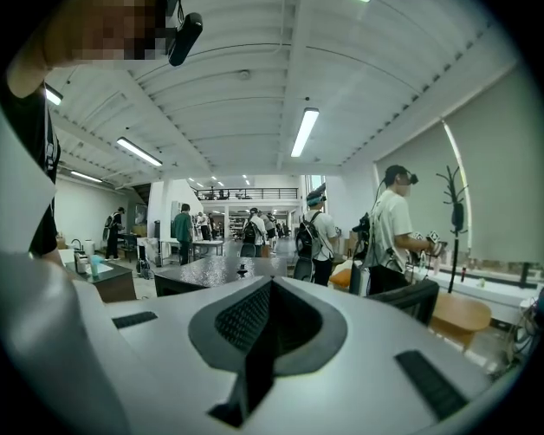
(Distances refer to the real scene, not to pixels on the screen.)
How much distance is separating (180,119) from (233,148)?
1.223 meters

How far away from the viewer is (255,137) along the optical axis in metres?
2.211

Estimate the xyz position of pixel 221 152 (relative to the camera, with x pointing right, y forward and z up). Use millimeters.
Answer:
(-1162, 2689, 1466)

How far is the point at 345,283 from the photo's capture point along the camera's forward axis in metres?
1.839

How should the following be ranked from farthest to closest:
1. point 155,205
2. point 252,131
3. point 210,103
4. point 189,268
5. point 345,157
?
point 155,205 → point 345,157 → point 252,131 → point 210,103 → point 189,268

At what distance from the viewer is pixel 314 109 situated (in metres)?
1.227

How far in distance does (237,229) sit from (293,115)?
3799 millimetres

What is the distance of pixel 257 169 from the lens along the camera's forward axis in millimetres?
3333

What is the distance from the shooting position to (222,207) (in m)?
4.305

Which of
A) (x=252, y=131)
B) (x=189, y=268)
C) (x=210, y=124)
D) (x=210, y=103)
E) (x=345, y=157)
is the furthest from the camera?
(x=345, y=157)

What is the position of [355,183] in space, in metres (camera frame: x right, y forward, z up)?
(2.085, 2.871, 0.842)

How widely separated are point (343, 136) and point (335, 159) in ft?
3.128

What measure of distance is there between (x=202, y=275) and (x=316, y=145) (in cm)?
296.7

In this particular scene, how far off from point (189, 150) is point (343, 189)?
3952mm

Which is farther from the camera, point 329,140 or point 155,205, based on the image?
point 155,205

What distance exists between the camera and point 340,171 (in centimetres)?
338.3

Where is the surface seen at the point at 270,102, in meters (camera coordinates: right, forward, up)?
(-0.022, 1.428, 1.563)

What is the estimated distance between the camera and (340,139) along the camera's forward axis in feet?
7.315

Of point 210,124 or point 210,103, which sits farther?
point 210,124

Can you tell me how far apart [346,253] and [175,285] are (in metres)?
3.660

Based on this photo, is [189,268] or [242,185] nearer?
[189,268]

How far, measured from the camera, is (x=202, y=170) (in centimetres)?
321.2

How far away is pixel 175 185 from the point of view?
351.8 cm
